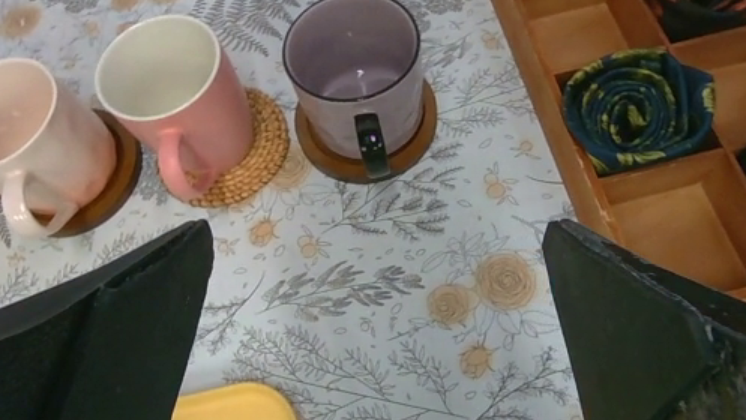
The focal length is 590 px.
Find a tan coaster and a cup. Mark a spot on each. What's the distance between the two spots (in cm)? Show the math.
Tan coaster: at (249, 177), depth ≈ 44.0 cm
Cup: at (9, 126), depth ≈ 42.1 cm
Offset in the image plane ≈ 17.4 cm
Depth offset = 44.0 − 42.1 = 1.9 cm
Distance = √(offset in the image plane² + depth offset²) = √(17.4² + 1.9²) = 17.5 cm
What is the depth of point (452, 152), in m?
0.44
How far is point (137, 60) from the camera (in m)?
0.39
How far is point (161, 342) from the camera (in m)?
0.12
